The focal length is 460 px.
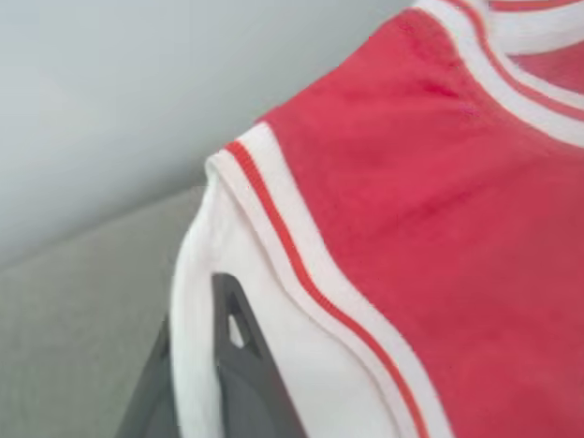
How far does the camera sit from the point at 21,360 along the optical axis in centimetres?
21.9

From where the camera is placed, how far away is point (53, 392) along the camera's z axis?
21.2 cm

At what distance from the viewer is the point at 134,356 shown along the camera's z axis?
0.225 m

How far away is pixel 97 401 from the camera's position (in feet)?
0.694

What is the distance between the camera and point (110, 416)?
0.684 ft

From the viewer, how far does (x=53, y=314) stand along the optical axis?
0.234 metres

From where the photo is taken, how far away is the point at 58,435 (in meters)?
0.202
